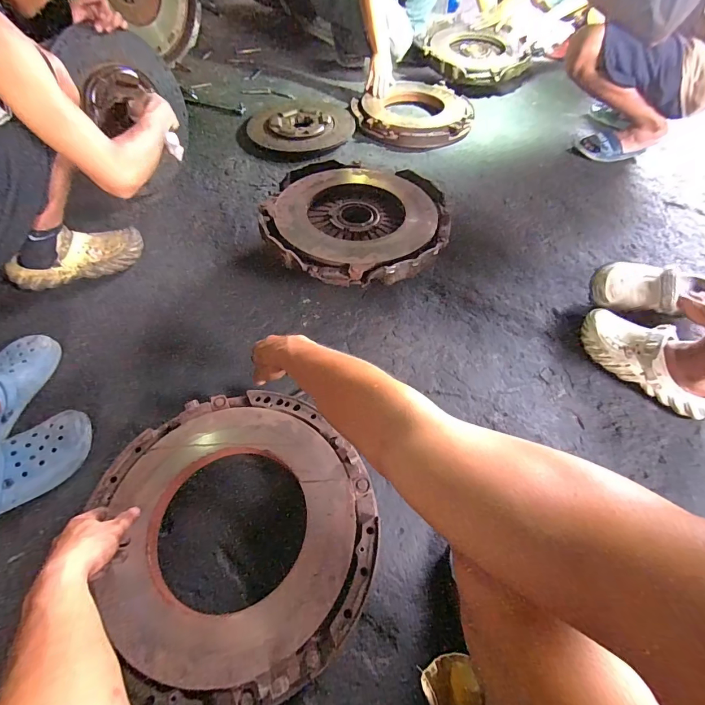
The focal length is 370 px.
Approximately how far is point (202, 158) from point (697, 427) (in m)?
1.522

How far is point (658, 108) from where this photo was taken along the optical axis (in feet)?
3.822

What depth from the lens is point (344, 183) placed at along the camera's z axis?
0.979 meters

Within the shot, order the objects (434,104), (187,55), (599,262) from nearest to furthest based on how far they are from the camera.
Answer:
(599,262) → (434,104) → (187,55)

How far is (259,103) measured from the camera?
1.457 meters

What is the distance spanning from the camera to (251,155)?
126.5 cm

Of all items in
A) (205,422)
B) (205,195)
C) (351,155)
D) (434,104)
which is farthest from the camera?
(434,104)

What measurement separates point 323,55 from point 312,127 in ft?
2.424

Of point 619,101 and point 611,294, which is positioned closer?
point 611,294

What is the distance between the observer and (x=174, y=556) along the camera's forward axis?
593 mm

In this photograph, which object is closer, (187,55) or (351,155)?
(351,155)

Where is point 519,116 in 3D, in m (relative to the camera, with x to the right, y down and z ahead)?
(0.674, -0.952, 1.501)

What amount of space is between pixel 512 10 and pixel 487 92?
0.555 metres

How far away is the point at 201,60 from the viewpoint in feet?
5.644

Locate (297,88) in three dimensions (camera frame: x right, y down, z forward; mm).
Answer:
(-235, -1137, 1610)

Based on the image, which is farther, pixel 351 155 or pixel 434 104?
pixel 434 104

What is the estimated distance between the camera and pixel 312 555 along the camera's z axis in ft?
1.878

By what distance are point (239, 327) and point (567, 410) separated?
74.2 centimetres

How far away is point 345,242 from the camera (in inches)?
33.51

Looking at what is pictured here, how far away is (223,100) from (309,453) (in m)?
1.487

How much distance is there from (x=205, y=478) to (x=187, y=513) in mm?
60

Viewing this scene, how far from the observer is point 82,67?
0.875 metres

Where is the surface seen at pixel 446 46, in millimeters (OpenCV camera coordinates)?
(417, -1357, 1652)
